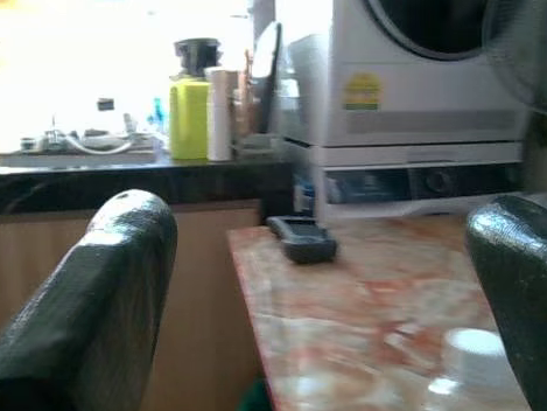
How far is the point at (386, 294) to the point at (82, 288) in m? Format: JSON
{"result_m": 0.58}
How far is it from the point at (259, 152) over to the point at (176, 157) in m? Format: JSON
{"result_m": 0.22}
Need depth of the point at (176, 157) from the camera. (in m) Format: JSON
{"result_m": 1.28}
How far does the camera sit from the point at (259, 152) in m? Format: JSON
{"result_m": 1.27}
